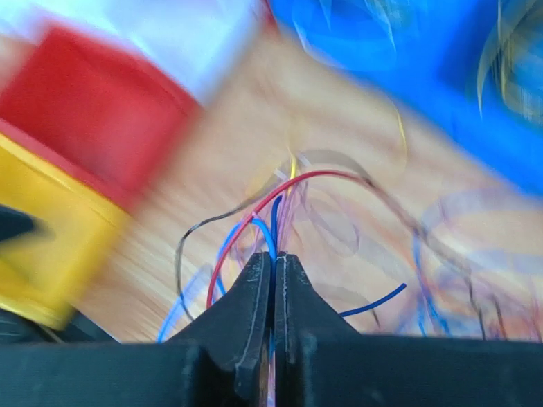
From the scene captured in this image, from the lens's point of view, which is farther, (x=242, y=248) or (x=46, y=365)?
(x=242, y=248)

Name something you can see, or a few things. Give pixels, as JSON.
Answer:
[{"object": "thin blue cable", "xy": [269, 234]}]

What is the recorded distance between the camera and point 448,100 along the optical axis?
0.317m

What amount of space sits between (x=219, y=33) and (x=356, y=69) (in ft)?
0.454

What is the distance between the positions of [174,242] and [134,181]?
77 millimetres

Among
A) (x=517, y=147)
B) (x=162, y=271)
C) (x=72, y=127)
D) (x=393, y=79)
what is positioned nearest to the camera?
(x=517, y=147)

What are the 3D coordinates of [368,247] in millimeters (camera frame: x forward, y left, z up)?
(354, -77, -35)

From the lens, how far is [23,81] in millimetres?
447

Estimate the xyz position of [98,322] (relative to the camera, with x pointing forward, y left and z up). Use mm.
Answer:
(395, 155, -107)

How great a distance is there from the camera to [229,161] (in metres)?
0.412

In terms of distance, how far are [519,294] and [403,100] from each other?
0.167 metres

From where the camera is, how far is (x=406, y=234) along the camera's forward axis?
1.144 ft

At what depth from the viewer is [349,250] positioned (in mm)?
357

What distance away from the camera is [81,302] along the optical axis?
1.331 feet

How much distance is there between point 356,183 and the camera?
0.373 meters

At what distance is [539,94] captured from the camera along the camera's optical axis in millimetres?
347

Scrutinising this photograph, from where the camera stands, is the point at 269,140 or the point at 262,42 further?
the point at 262,42

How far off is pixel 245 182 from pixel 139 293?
0.446ft
